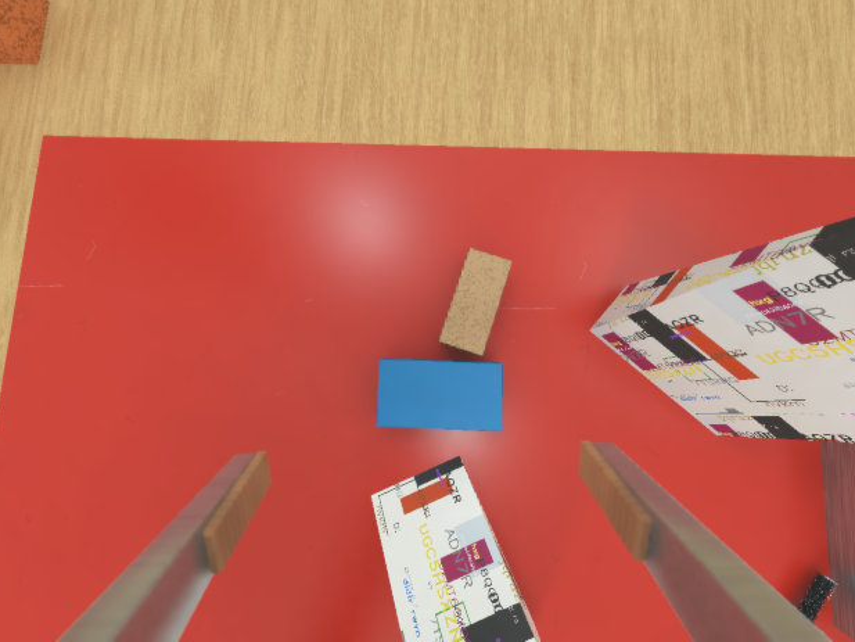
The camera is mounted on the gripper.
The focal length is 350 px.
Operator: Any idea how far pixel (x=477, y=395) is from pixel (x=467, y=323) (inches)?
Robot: 1.8
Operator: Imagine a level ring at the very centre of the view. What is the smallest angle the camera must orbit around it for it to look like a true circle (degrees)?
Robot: 4
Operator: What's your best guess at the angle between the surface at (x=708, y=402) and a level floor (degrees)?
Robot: 75
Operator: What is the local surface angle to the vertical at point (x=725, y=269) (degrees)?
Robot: 1
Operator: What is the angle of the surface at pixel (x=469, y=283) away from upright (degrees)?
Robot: 89
